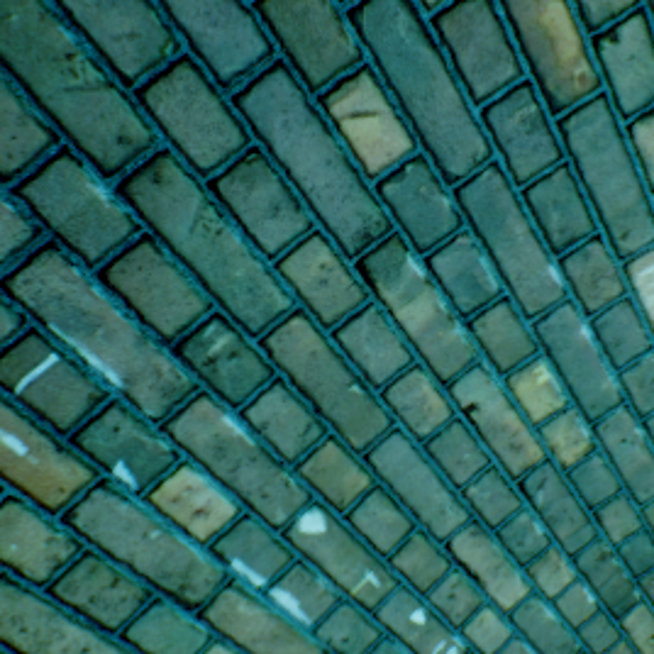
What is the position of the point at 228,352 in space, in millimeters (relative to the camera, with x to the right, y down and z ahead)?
(-142, 35, 1164)

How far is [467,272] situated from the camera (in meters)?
1.25

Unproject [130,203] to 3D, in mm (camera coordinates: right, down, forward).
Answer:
(-251, -162, 1018)

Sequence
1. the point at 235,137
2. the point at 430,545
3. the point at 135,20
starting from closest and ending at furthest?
1. the point at 135,20
2. the point at 235,137
3. the point at 430,545

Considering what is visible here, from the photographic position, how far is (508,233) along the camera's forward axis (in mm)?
1228

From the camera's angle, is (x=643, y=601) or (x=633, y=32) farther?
(x=643, y=601)

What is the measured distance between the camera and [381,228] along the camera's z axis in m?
1.16

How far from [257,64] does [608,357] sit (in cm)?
85

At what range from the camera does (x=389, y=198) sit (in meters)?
1.14

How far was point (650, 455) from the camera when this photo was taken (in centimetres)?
160

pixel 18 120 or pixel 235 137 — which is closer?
pixel 18 120

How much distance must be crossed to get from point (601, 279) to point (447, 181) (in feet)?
1.20

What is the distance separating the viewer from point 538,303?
1.32 meters

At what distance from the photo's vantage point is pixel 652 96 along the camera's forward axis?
1.14 metres

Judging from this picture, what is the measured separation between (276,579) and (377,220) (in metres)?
0.65

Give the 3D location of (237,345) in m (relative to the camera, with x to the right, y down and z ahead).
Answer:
(-0.13, 0.02, 1.17)

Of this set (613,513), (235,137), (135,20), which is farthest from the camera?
(613,513)

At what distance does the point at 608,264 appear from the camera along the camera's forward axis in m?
1.31

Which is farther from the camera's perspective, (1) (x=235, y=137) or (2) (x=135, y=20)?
(1) (x=235, y=137)

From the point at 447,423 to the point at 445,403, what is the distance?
44mm

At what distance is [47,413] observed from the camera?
1087 millimetres

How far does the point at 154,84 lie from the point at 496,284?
63cm

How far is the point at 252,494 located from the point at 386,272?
42cm
